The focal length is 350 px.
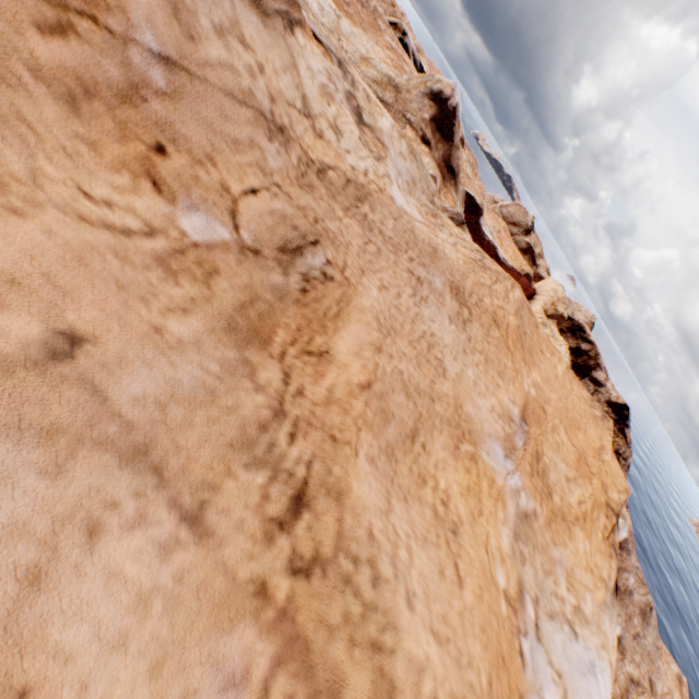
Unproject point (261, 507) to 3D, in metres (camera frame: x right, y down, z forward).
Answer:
(-0.84, 1.51, 3.34)

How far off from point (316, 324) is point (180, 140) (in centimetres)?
284

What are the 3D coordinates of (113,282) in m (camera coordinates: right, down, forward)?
(-2.06, -0.59, 3.04)

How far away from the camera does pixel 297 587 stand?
9.98 feet

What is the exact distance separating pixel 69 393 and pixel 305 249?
376 cm

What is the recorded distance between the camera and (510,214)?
5209 centimetres

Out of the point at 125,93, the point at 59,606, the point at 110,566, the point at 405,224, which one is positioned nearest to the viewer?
the point at 59,606

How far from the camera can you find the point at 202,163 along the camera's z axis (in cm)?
443

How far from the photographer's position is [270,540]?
3.20 meters

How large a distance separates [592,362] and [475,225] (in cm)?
3162

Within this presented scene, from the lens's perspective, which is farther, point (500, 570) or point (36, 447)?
point (500, 570)

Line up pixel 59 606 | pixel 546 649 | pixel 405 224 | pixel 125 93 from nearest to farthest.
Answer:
1. pixel 59 606
2. pixel 125 93
3. pixel 546 649
4. pixel 405 224

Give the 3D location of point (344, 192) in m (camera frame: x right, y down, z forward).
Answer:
(-0.10, -3.07, 6.85)

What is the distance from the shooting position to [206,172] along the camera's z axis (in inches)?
175

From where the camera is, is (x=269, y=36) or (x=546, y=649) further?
(x=269, y=36)

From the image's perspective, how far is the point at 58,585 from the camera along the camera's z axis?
79.4 inches

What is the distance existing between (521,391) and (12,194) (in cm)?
866

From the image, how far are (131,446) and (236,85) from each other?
512 cm

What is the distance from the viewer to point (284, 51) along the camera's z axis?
6.30m

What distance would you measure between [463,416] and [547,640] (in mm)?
3587

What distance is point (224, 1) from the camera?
16.4ft

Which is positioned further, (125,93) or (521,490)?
(521,490)

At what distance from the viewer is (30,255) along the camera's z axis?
2480 millimetres
